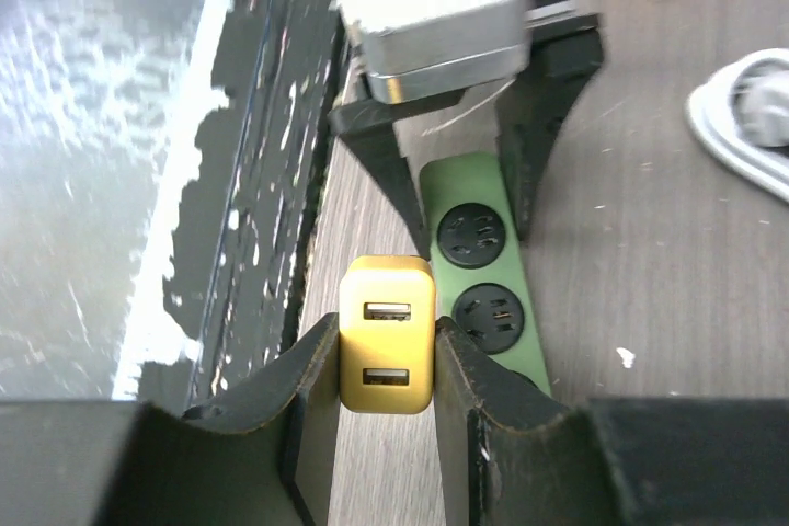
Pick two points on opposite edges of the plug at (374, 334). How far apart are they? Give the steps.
Real size: about 2.5 cm
Edge pixels: (340, 334), (434, 334)
Apparent size = 434 - 340 = 94 px
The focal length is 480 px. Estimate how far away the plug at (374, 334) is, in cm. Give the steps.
Depth = focal length * real size / apparent size = 480 * 2.5 / 94 = 12.8 cm
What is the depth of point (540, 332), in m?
0.26
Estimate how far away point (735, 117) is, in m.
0.23
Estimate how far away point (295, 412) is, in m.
0.08
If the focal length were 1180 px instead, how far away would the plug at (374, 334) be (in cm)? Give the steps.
Depth = focal length * real size / apparent size = 1180 * 2.5 / 94 = 31.4 cm
